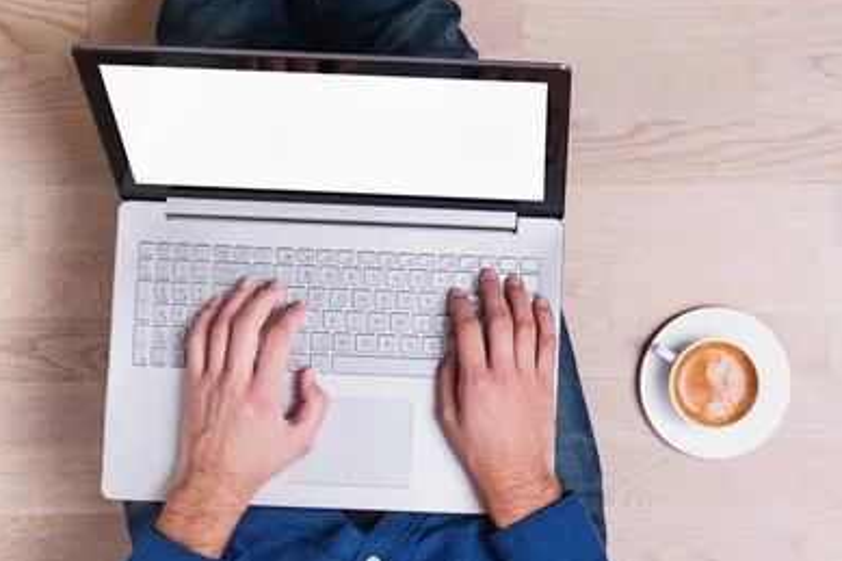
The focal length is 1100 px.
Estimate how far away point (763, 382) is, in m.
1.195
